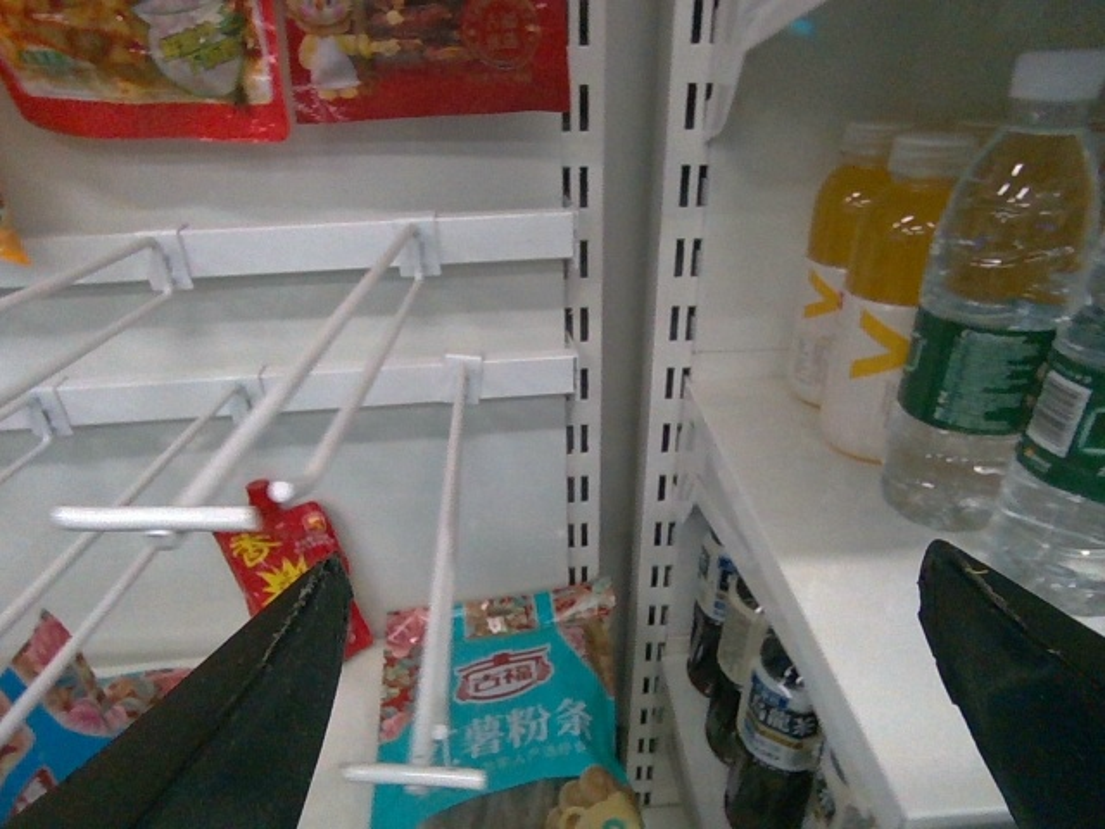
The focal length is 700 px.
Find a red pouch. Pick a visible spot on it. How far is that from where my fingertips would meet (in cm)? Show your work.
Where the fingertips would meet: pixel (629, 589), depth ≈ 10.0 cm
Red pouch: pixel (370, 59), depth ≈ 36.4 cm
Ahead = object depth − fingertip depth = 36.4 − 10.0 = 26.4 cm
Right of the fingertips ≈ -11.2 cm
Down from the fingertips ≈ -21.8 cm
Total distance = √(ahead² + right² + down²) = √(26.4² + (-11.2)² + (-21.8)²) = 36.0 cm
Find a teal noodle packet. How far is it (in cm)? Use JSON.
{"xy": [530, 691], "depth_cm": 52.0}
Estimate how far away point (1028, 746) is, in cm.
8.1
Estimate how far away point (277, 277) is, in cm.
45.6
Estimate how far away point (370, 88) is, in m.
0.373
